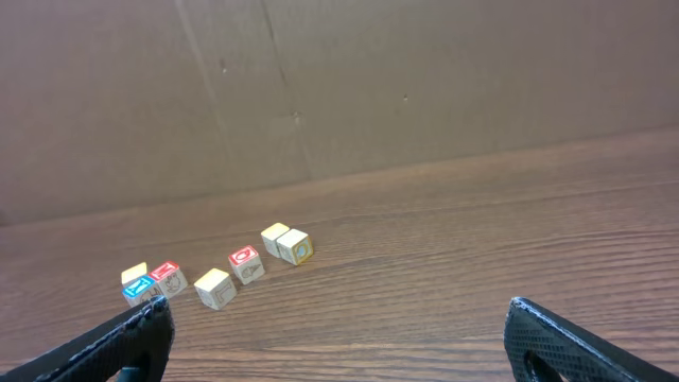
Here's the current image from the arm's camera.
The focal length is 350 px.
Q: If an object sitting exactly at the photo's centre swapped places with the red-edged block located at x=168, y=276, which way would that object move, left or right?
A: left
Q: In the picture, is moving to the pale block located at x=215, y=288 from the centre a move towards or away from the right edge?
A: away from
